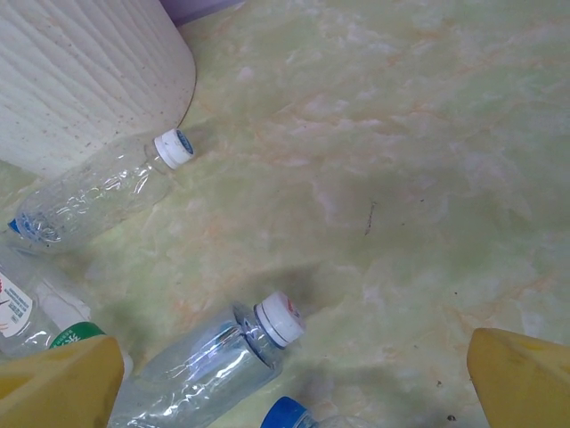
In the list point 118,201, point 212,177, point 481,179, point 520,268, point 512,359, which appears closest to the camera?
point 512,359

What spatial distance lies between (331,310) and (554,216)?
15.7 cm

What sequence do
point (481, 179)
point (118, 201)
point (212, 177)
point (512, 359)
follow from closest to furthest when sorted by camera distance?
point (512, 359), point (481, 179), point (118, 201), point (212, 177)

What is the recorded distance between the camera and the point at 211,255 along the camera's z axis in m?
0.293

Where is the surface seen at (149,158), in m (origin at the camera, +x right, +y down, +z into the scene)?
(-0.117, -0.048, 0.293)

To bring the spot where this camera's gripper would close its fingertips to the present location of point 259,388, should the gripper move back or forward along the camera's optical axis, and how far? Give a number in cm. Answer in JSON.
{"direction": "forward", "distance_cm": 12.4}

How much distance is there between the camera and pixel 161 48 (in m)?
0.321

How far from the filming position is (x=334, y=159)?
0.288m

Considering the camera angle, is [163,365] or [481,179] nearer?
[163,365]

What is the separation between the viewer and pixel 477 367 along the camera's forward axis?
8.9 cm

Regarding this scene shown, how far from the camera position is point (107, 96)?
287 millimetres

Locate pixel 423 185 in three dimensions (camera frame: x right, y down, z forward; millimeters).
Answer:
(100, -22, 256)

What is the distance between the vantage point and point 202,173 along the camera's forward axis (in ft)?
1.080

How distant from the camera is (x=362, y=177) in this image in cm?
27.4

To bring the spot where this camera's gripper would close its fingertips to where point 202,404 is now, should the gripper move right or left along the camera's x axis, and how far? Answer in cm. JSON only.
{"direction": "left", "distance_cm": 5.3}

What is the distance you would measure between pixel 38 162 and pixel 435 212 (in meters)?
0.342

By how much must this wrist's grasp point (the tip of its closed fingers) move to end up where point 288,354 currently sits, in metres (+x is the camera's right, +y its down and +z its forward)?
(-0.001, 0.061, 0.150)

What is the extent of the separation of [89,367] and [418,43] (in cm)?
33.4

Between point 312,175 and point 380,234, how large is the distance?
0.252 ft

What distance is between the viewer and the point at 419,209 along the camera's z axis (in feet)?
0.821

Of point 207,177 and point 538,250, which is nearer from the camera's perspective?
point 538,250

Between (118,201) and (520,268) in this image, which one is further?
(118,201)

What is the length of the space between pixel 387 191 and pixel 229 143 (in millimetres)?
157

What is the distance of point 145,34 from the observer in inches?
11.77

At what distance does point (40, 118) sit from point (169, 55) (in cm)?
12.9

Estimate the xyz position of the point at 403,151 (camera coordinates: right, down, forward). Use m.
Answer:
(0.090, -0.050, 0.271)

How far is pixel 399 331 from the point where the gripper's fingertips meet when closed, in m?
0.155
